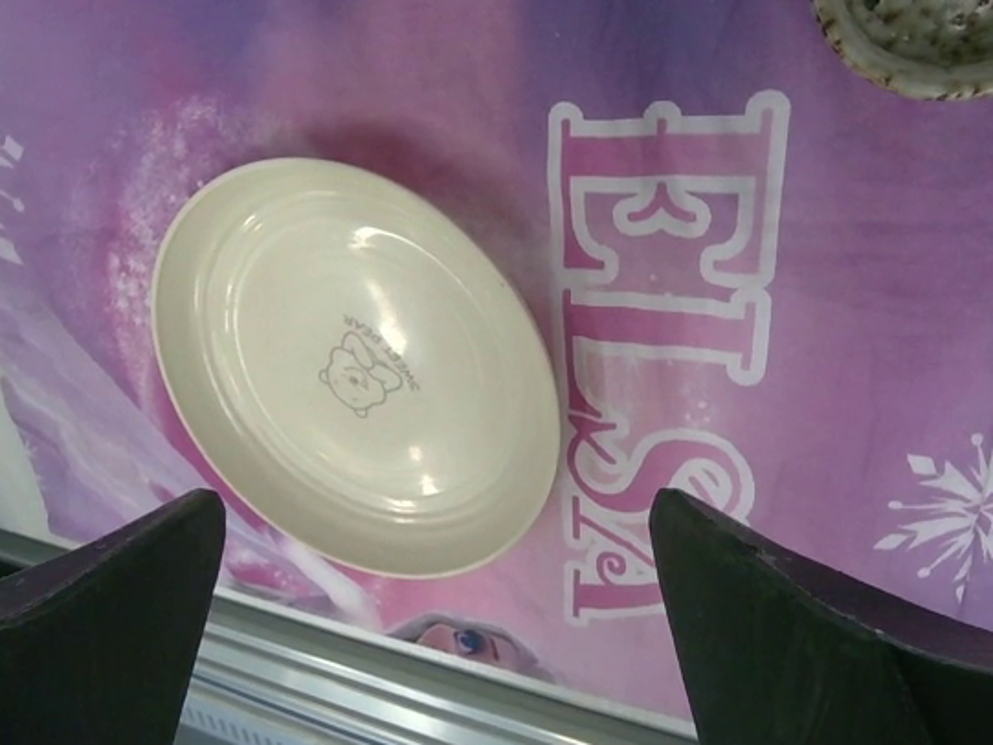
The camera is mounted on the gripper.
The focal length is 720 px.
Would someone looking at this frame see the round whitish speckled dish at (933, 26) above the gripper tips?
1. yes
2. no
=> 1.
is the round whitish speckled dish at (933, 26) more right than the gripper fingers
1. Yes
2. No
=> 1.
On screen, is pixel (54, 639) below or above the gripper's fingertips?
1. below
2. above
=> 1.
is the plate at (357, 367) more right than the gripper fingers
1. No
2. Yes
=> 1.
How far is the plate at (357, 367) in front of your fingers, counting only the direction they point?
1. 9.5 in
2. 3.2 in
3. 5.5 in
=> 3.
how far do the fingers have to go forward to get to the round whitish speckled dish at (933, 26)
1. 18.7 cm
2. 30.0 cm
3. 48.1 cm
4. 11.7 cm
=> 4.
